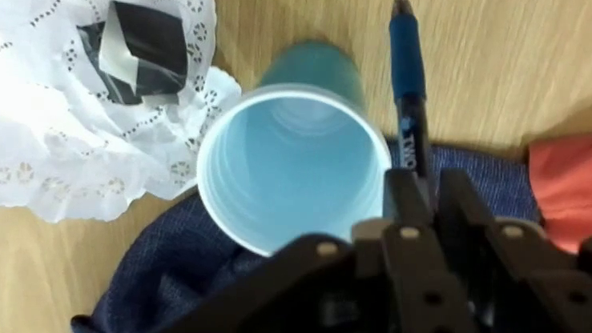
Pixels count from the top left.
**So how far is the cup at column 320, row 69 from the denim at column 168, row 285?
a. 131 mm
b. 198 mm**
b

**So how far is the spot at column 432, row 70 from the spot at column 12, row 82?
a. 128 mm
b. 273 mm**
b

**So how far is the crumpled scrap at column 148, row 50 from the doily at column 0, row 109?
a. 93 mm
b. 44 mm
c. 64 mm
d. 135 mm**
d

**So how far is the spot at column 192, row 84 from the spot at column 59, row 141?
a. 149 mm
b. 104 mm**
b

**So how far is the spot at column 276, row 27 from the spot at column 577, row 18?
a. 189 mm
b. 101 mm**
a

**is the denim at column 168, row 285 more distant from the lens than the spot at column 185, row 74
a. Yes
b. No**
a

